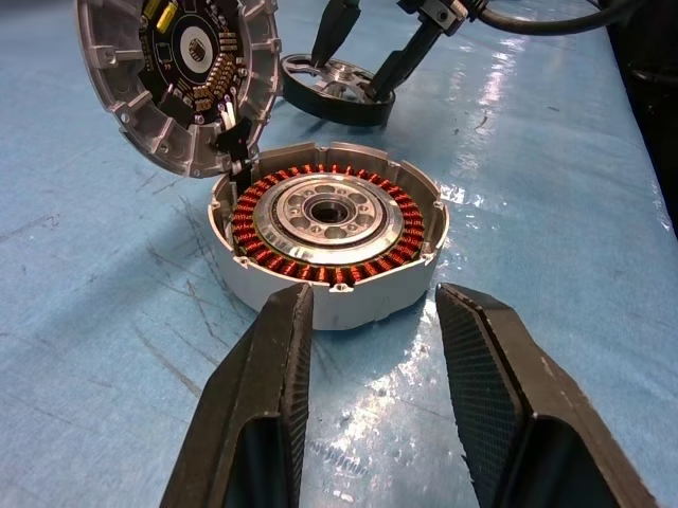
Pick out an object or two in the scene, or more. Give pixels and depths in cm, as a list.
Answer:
- pale core [329, 217]: 17.5 cm

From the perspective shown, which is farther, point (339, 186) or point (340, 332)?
point (339, 186)

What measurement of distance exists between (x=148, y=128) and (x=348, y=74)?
0.589ft

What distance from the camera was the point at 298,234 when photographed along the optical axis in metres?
0.16

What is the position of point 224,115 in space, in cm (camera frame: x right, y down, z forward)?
(-4.6, -5.7, 17.2)

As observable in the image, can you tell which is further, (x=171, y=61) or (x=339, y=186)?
(x=339, y=186)

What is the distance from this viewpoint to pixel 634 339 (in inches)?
6.59

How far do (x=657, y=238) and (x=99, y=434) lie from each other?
265mm

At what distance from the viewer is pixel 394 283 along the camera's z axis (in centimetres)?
14.3

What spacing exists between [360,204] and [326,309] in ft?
0.18

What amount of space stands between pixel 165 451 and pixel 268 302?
0.07m

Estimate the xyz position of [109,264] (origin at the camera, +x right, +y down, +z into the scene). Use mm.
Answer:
(-97, 4, 178)

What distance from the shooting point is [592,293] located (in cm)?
18.4

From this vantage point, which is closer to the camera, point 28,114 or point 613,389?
point 613,389

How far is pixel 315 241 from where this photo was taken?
0.16 m

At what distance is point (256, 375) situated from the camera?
6.6 centimetres

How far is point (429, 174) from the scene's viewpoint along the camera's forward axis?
0.25 meters

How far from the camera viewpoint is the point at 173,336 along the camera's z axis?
0.501 ft
